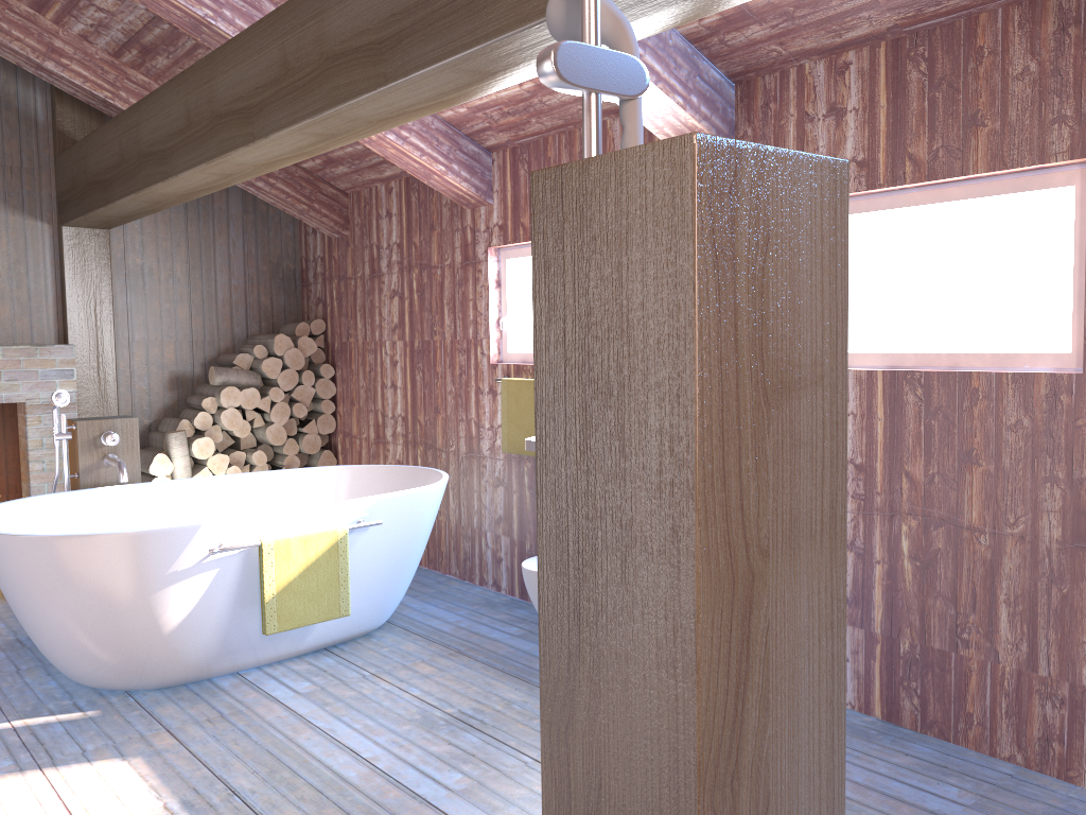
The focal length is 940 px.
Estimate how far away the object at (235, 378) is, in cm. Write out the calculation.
Opposite edges: (208, 374), (261, 380)
Physical span: about 33.4 cm
Span in the image = sqrt((261 - 208)^2 + (380 - 374)^2) = 53 px
Distance = focal length * physical span / span in the image = 940 * 33.4 / 53 = 592.4 cm
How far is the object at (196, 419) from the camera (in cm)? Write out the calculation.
Opposite edges: (184, 408), (209, 428)
Physical span: about 19.7 cm
Span in the image = sqrt((209 - 184)^2 + (428 - 408)^2) = 32 px
Distance = focal length * physical span / span in the image = 940 * 19.7 / 32 = 578.7 cm
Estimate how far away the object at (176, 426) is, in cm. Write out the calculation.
Opposite edges: (159, 423), (194, 429)
Physical span: about 21.7 cm
Span in the image = sqrt((194 - 159)^2 + (429 - 423)^2) = 36 px
Distance = focal length * physical span / span in the image = 940 * 21.7 / 36 = 566.6 cm
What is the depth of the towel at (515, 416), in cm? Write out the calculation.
Opposite edges: (516, 378), (518, 454)
Physical span: about 35.9 cm
Span in the image = sqrt((518 - 516)^2 + (454 - 378)^2) = 76 px
Distance = focal length * physical span / span in the image = 940 * 35.9 / 76 = 444.0 cm
